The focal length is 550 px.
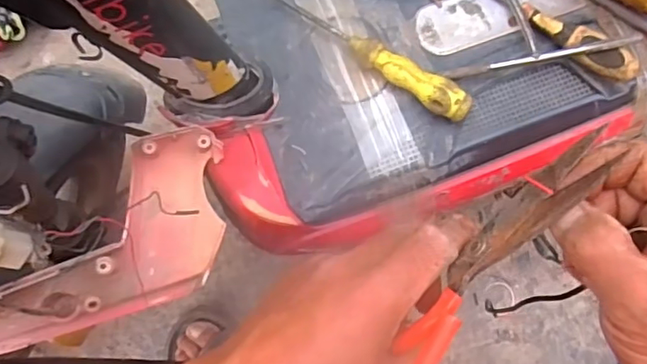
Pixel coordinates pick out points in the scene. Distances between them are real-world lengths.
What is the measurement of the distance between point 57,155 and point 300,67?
224 millimetres

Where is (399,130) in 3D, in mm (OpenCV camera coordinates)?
(67, -46, 478)

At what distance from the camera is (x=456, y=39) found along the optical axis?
19.53 inches

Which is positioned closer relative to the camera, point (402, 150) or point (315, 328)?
point (315, 328)

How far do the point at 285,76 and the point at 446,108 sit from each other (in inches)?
5.80

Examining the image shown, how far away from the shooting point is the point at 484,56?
0.490m

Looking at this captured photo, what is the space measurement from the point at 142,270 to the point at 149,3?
0.236 metres

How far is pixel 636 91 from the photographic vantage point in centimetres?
48.4

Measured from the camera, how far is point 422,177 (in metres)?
0.472

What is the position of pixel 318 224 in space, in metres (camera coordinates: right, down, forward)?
(-0.003, 0.037, 0.480)

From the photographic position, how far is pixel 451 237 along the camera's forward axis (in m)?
0.270

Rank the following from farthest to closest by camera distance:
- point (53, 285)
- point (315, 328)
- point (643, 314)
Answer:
point (53, 285), point (315, 328), point (643, 314)

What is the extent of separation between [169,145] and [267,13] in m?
0.155

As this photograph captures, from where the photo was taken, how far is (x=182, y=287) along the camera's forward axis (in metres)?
0.490

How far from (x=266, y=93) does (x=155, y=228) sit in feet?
0.477

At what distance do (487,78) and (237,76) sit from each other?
0.723ft

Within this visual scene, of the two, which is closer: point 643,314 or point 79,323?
point 643,314

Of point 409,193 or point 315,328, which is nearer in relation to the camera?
point 315,328

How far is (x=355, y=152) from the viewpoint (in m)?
0.475

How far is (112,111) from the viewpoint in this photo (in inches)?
22.60

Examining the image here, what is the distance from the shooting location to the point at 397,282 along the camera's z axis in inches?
10.22

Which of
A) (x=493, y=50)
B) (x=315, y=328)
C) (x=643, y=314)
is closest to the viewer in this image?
(x=643, y=314)

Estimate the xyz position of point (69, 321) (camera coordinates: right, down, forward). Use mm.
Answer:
(-202, 112, 467)
